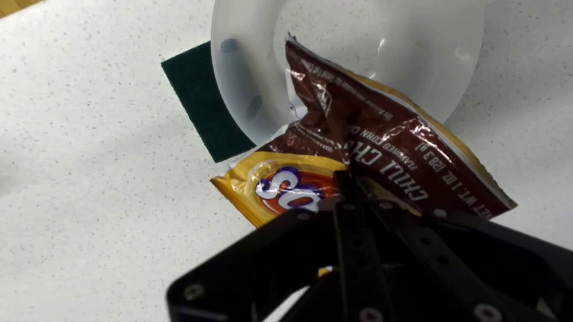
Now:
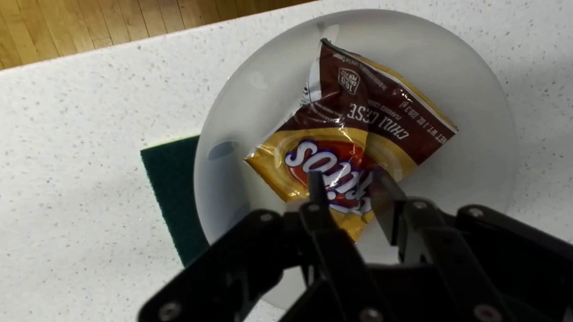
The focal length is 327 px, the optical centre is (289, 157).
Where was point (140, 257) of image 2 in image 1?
[177, 161]
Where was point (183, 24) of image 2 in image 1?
out of view
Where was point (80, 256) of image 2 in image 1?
[128, 167]
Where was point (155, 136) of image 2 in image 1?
[170, 50]
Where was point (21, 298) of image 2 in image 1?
[88, 208]
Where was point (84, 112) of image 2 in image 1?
[106, 37]
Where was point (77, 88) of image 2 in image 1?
[95, 14]
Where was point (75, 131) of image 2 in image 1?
[102, 55]
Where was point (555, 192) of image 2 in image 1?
[533, 53]
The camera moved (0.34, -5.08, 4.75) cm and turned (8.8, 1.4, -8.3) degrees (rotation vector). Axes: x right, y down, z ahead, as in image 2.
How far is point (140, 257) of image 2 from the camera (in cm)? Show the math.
Same point in image 1: (177, 161)
Lens distortion: small
Corrected for the turn = (177, 161) rotated by (-8.8, -1.4, 8.3) degrees = (164, 195)
Shift in y = 195 - 257 = -62 px
Pixels from centre = 195 - 157 = 38 px
Depth = (focal length · move down - pixels from centre · move ahead) / shift = (327 · (-5.08) - 38 · 4.75) / (-62) = (-1661.16 - 180.5) / (-62) = -1841.66 / (-62) = 29.7 cm
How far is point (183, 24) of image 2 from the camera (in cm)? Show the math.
Same point in image 1: out of view, so can't triangulate
Estimated depth ≈ 104.3 cm
